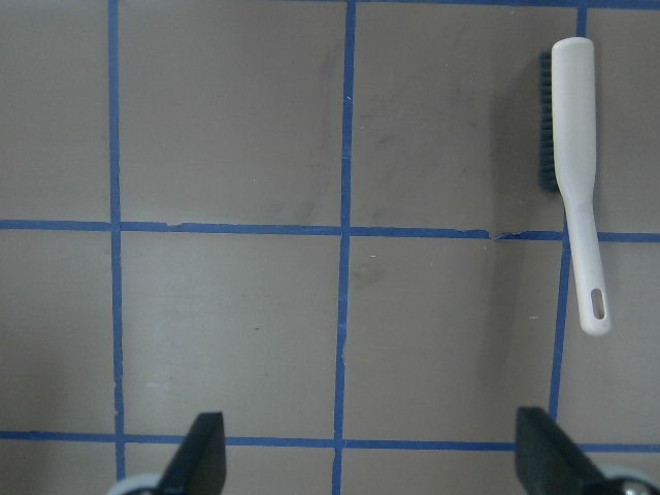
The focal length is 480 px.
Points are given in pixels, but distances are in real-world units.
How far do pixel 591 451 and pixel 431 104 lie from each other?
1.396 feet

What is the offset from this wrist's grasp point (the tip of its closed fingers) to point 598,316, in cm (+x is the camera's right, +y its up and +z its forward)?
(23.1, -0.6, 27.9)

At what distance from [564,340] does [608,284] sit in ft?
0.255

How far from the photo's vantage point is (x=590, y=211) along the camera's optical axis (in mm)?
452

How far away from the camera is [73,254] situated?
0.511 metres

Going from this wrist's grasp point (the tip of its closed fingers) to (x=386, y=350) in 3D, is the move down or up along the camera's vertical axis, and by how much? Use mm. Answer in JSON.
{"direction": "down", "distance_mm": 56}

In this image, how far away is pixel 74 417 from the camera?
1.743 ft

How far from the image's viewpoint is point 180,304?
0.517 meters

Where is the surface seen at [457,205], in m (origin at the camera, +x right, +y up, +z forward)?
(0.129, 0.041, 0.507)

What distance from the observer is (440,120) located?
49.7 cm

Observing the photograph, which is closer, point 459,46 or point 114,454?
point 459,46

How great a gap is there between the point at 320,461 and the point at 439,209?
311 millimetres

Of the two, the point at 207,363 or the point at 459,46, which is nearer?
the point at 459,46

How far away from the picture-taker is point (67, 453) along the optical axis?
536 mm

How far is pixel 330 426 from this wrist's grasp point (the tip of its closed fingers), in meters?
0.400

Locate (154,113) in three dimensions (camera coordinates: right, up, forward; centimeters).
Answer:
(-18.9, 13.6, 49.5)

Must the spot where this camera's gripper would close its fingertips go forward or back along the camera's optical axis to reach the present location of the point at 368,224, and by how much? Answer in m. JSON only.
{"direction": "forward", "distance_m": 0.349}

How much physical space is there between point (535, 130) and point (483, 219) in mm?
106

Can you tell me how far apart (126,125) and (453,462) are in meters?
0.512

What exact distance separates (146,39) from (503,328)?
48.4cm

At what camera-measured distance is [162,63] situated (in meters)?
0.489

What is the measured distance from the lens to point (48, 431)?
53.4 cm

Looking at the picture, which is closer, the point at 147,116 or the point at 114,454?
the point at 147,116

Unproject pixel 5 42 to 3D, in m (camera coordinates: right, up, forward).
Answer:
(-0.340, 0.208, 0.487)

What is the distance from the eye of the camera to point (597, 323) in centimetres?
43.0
